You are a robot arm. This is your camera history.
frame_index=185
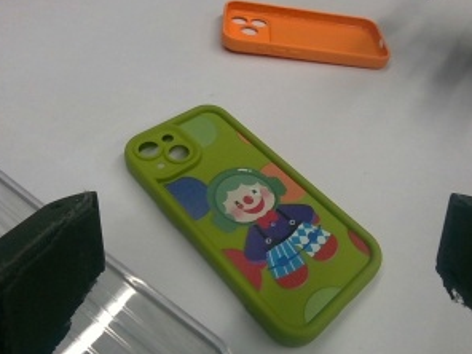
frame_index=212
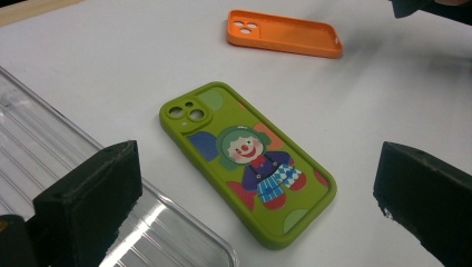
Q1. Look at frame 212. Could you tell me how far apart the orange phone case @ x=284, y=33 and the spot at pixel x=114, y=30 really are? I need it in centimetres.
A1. About 22.2 cm.

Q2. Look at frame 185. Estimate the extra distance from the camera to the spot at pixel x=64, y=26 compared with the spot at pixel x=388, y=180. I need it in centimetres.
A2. About 7.9 cm.

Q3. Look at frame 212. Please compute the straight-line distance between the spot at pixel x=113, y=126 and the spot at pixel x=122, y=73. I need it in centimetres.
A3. About 7.1 cm.

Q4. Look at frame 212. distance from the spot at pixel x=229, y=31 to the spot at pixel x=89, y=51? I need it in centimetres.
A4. About 16.5 cm.

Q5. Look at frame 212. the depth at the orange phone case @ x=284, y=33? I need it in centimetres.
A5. About 33.7 cm.

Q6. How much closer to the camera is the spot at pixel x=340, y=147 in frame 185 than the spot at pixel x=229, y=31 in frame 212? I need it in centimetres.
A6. 5.8 cm.

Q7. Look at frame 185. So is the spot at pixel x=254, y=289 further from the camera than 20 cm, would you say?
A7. No.

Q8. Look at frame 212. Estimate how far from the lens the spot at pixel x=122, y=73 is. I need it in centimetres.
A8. About 25.3 cm.

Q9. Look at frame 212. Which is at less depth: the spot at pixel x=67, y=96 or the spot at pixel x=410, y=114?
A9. The spot at pixel x=67, y=96.

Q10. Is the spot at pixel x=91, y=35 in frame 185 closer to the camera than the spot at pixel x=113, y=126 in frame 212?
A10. No.

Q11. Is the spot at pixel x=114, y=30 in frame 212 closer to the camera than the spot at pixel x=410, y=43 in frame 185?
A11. Yes.

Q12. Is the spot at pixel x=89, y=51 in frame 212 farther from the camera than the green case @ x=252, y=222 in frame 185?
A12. Yes.

